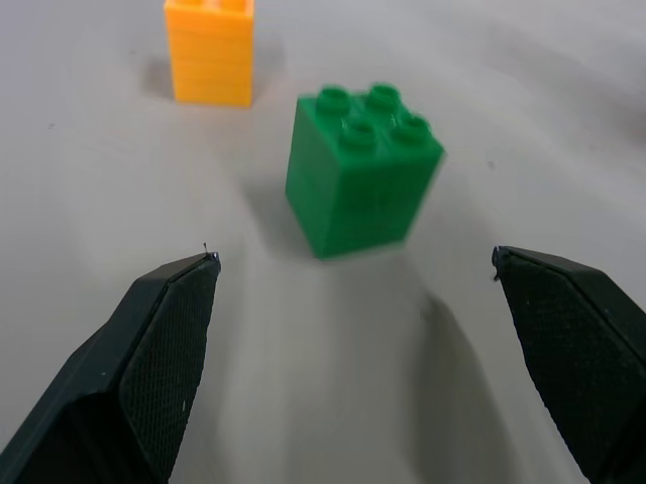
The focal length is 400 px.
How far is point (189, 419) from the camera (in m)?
0.086
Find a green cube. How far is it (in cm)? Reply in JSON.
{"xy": [366, 155], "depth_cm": 9.8}
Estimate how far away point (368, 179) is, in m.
0.101
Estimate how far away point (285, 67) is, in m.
0.201
